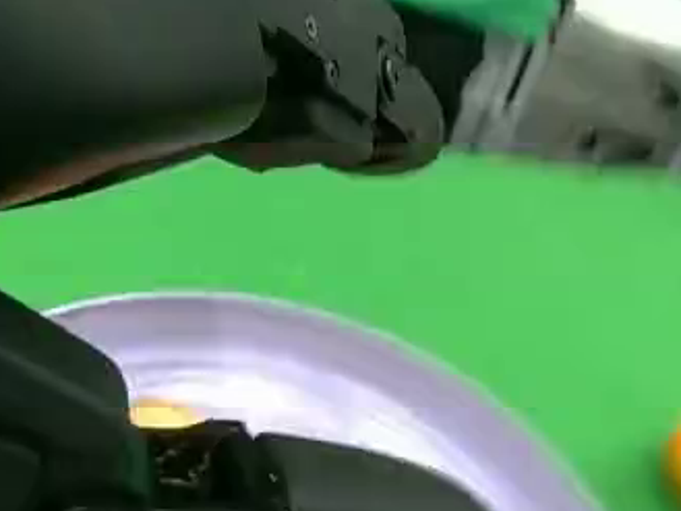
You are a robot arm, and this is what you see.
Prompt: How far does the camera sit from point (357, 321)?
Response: Approx. 0.343 m.

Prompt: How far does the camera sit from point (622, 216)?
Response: Approx. 0.541 m.

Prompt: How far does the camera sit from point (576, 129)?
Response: Approx. 3.158 m.

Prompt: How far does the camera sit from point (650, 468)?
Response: Approx. 0.305 m.

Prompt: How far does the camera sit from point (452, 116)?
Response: Approx. 0.906 m.

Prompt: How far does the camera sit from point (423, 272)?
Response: Approx. 0.399 m.

